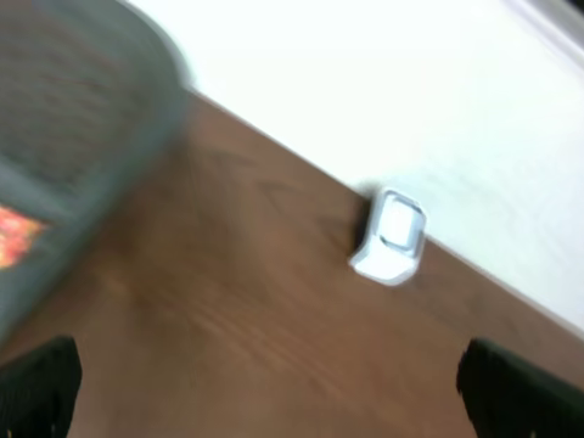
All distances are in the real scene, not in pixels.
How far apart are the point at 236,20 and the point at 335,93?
16.8cm

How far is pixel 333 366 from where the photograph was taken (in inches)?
20.99

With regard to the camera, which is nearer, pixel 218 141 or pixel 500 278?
pixel 218 141

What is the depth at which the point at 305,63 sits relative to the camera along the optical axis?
550 millimetres

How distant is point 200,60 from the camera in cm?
58.5

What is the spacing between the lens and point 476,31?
47.0 centimetres

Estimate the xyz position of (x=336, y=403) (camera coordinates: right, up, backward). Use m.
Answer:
(0.056, -0.238, -0.511)

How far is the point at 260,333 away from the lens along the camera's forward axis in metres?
0.50

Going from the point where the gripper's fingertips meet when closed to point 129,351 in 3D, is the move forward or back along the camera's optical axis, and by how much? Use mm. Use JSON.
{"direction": "forward", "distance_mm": 323}

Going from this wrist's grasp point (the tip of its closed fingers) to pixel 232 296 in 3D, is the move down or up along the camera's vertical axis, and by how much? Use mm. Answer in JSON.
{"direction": "down", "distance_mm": 66}

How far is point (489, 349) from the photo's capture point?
0.288ft

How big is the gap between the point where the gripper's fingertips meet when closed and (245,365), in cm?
40.9

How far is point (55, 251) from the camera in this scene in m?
0.25

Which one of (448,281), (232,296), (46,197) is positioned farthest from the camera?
(448,281)

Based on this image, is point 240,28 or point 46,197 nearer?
point 46,197

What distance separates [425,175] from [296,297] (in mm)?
293

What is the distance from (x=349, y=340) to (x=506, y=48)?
0.42 meters

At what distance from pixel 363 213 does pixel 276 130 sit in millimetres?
206

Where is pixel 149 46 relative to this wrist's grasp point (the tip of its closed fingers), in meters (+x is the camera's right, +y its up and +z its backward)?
(-0.104, 0.167, -0.203)

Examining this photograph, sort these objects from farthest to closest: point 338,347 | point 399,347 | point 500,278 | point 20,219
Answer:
point 500,278
point 399,347
point 338,347
point 20,219

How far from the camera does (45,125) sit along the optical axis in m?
0.38

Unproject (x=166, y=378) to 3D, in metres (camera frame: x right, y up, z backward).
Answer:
(-0.139, -0.176, -0.424)

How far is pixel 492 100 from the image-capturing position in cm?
53.0

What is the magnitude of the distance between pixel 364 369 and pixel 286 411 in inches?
5.37

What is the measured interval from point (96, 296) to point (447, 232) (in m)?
0.60

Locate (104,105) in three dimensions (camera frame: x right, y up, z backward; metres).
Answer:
(-0.170, 0.103, -0.346)
